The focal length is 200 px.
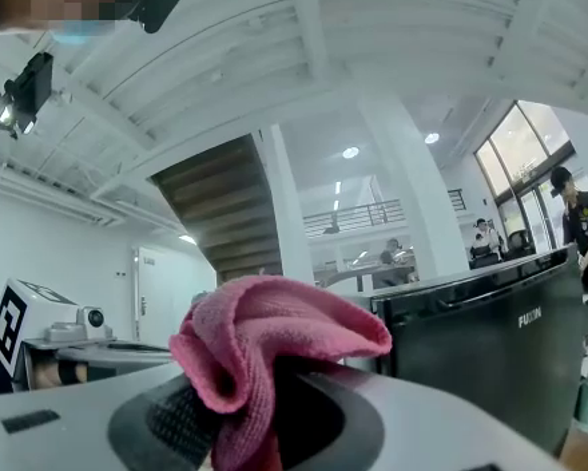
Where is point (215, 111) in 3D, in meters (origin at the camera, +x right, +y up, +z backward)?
(-0.620, 1.088, -1.525)

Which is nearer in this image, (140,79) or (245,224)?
(140,79)

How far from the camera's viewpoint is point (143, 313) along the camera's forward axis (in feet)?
8.470

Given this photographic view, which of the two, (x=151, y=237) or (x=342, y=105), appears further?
(x=151, y=237)

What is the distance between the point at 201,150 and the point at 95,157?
4.065ft

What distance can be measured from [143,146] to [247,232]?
161.5cm

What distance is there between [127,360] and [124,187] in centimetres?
276.5

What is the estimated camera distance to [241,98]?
1.509 m

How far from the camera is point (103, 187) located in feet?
5.295

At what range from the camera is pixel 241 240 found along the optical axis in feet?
8.957

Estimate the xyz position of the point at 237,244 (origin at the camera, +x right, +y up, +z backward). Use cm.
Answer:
(-81.4, -12.0, -282.9)

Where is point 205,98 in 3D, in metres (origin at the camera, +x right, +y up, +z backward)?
(-0.695, 1.203, -1.458)

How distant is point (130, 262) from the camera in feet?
8.470

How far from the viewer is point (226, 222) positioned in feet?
8.221

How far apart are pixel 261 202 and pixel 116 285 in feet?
8.272

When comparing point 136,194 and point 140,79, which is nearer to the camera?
point 140,79

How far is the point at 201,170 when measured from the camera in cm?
203.8

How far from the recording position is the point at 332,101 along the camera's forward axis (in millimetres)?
1527

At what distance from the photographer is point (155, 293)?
2958 mm

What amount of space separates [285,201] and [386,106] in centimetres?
99.6

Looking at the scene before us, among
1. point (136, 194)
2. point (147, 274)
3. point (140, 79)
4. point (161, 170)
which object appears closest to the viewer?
point (140, 79)

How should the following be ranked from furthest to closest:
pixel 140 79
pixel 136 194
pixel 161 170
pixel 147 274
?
1. pixel 147 274
2. pixel 136 194
3. pixel 161 170
4. pixel 140 79

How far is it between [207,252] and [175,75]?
2283mm
